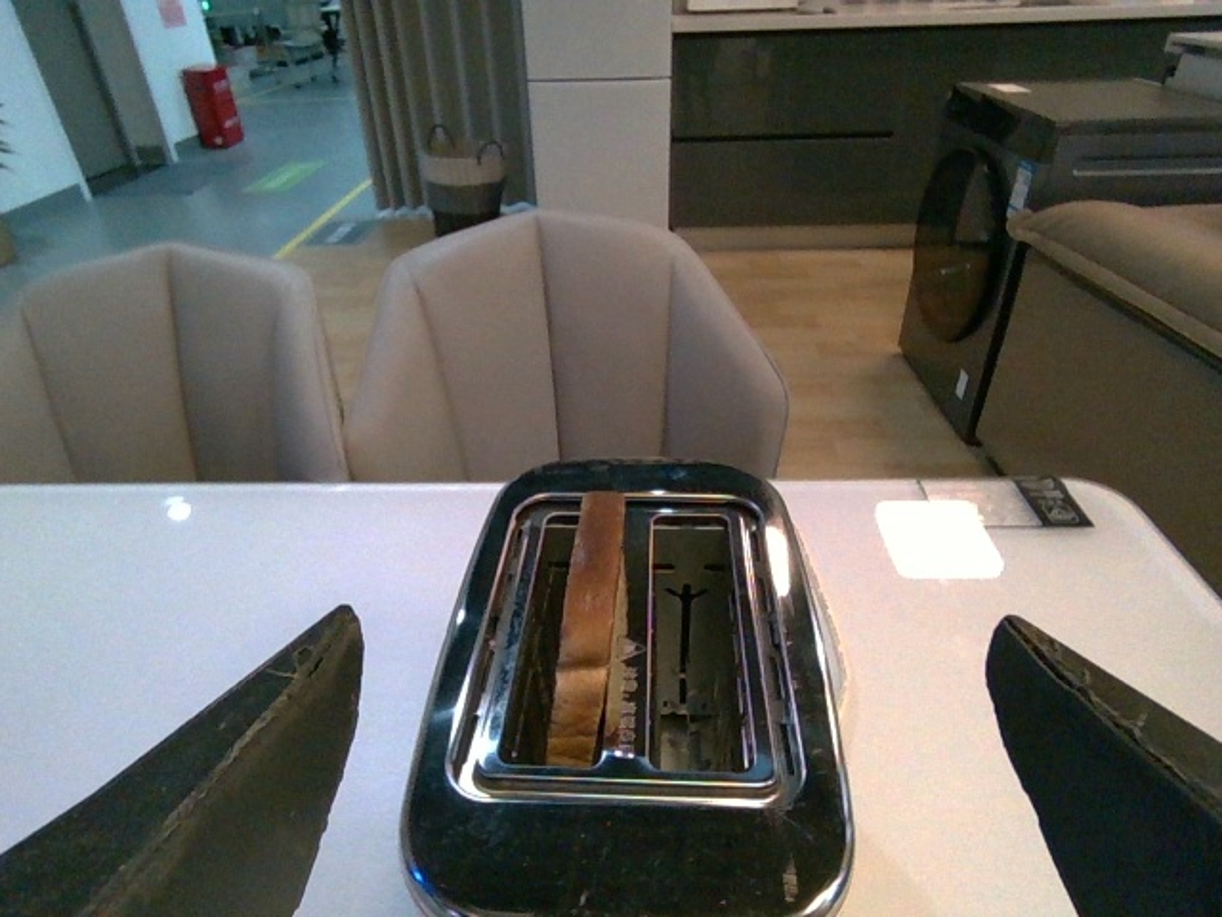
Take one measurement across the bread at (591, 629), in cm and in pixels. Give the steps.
Actual span ~ 2.0 cm
Edge pixels: (560, 625), (615, 633)
Span in pixels = sqrt((615 - 560)**2 + (633 - 625)**2) = 56 px
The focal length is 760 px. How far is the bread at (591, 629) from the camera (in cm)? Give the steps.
Distance = focal length * actual span / span in pixels = 760 * 2.0 / 56 = 27.1 cm
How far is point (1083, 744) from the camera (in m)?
0.082
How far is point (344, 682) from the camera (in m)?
0.094
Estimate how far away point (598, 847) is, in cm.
23.0
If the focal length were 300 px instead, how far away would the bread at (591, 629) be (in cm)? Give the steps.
Distance = focal length * actual span / span in pixels = 300 * 2.0 / 56 = 10.7 cm
